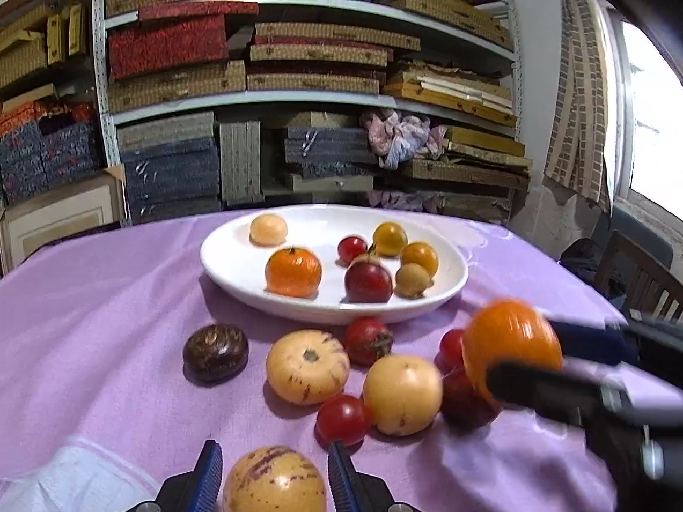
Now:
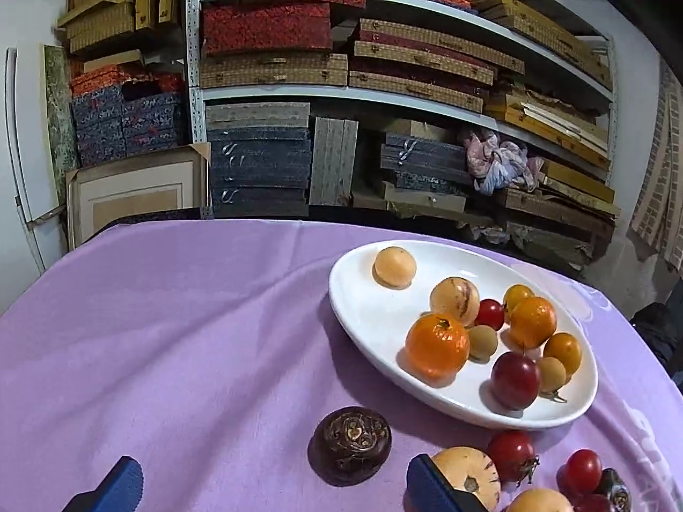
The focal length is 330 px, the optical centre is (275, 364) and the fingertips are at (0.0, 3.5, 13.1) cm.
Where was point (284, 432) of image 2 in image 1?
[161, 356]
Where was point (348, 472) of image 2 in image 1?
[209, 370]
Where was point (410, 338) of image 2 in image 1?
[267, 271]
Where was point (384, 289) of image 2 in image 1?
[260, 248]
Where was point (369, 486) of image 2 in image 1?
[234, 383]
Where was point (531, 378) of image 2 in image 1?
[378, 277]
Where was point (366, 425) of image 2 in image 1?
[221, 333]
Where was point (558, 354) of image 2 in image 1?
[414, 259]
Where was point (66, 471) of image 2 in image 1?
[5, 422]
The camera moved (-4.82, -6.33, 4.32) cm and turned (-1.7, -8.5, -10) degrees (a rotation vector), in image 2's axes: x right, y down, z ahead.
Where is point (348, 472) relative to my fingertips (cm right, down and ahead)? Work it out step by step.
Match in image 1: (209, 370)
Lens distortion: small
Without the rotation = (209, 370) rotated by (1.7, 8.5, 10) degrees = (259, 353)
Disparity in y = 353 - 472 = -119 px
Pixels from centre = 353 - 364 = -11 px
Depth = (focal length × move down - pixels from centre × move ahead) / disparity = (330 × (-6.33) - (-11) × 4.32) / (-119) = (-2088.9 - (-47.52)) / (-119) = -2041.38 / (-119) = 17.2 cm
Right of the camera ≈ 4.0 cm
Down from the camera ≈ 5.9 cm
Offset = (right, down, depth) - fingertips = (4.0, 5.9, 17.2) - (0.0, 3.5, 13.1) = (4.0, 2.4, 4.1) cm
Between the fingers? no
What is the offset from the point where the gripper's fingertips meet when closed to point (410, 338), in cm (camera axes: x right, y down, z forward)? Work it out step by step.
Match in image 1: (267, 271)
Lens distortion: too large to triangulate
Depth ≈ 21.2 cm
Right of the camera ≈ 9.2 cm
Down from the camera ≈ -1.8 cm
Offset = (right, down, depth) - fingertips = (9.2, -1.8, 21.2) - (0.0, 3.5, 13.1) = (9.2, -5.3, 8.1) cm
Between the fingers? no
